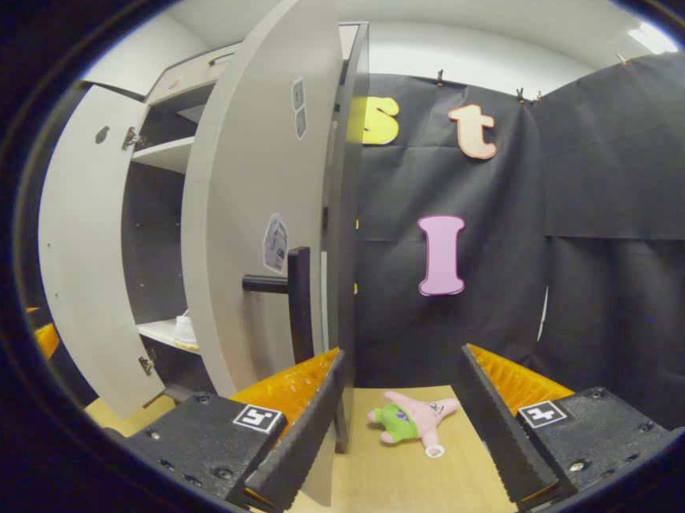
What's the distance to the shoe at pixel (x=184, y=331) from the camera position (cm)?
40.5 centimetres.
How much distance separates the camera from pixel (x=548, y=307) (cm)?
75.1 centimetres.
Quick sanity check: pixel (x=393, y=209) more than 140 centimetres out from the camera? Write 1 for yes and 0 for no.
0
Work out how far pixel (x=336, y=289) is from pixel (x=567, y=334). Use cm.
93.1 centimetres.
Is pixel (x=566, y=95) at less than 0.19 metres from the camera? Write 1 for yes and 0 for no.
0
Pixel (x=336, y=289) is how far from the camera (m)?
0.341 metres.
